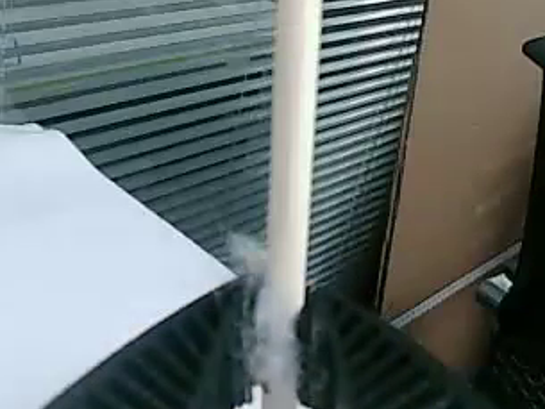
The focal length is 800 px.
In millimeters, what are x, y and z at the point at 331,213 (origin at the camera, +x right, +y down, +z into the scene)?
(90, 14, 1222)

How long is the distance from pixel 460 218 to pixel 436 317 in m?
0.179

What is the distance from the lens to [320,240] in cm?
123.9

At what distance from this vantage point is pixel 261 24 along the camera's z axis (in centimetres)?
94.5

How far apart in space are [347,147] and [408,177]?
101 mm

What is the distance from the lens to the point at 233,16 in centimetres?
90.5

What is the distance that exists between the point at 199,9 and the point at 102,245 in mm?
355

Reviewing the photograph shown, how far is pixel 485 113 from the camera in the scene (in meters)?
1.278

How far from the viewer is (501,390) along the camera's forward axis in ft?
2.619

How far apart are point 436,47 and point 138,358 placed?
3.499 ft

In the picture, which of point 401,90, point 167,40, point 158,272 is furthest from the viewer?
point 401,90

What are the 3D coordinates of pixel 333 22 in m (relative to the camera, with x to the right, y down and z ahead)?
(0.079, -0.237, 1.033)

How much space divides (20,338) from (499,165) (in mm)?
1028

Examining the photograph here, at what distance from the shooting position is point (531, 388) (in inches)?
30.20

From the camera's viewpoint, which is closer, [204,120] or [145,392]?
[145,392]

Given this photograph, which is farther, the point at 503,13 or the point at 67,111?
the point at 503,13

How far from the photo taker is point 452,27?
1.134m

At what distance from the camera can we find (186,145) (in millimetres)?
945

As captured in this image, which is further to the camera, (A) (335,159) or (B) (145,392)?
(A) (335,159)

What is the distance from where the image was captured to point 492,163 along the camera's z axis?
53.15 inches

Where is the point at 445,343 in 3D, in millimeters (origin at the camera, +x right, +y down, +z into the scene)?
(314, 252, 1455)

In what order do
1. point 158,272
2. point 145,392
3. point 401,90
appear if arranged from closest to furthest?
point 145,392
point 158,272
point 401,90

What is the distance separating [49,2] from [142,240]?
25.8 cm
